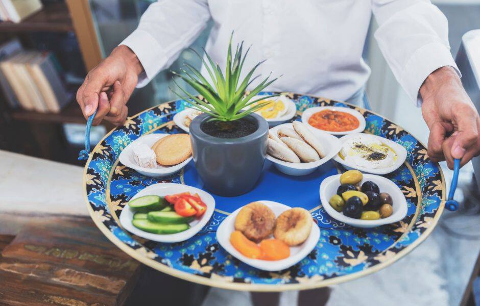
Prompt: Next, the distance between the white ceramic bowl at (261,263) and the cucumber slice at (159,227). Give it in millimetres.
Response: 160 millimetres.

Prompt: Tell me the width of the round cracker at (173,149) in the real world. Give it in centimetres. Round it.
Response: 7 centimetres.

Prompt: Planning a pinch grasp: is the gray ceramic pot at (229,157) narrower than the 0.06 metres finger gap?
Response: No.

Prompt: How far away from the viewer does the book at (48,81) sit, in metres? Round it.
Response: 1.78 metres.

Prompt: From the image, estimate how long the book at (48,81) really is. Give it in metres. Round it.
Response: 0.20 metres.

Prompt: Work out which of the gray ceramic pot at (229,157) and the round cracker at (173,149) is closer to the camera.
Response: The gray ceramic pot.

